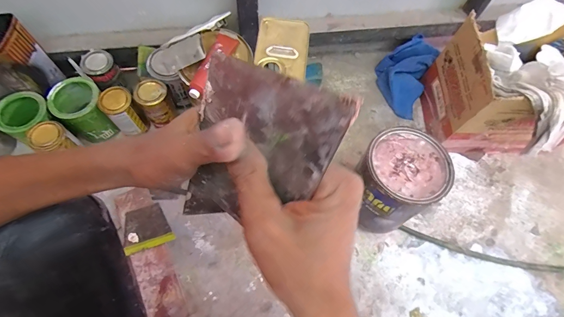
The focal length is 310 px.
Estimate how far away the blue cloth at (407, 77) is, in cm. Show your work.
Edges: (421, 35), (391, 109)
Physical span ≈ 22.1 cm
Span in pixels = √((421 − 391)² + (109 − 35)²) = 80 px
Distance = focal length × physical span / span in pixels = 310 × 22.1 / 80 = 85.6 cm
